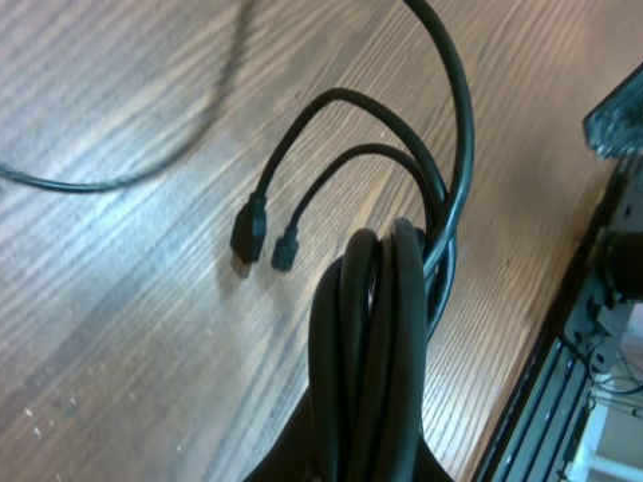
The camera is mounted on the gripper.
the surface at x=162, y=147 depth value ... 28.3 cm.
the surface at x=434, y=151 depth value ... 36.2 cm.
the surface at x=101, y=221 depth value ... 26.6 cm.
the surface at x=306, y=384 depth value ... 29.7 cm.
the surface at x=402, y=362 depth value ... 7.1 cm.
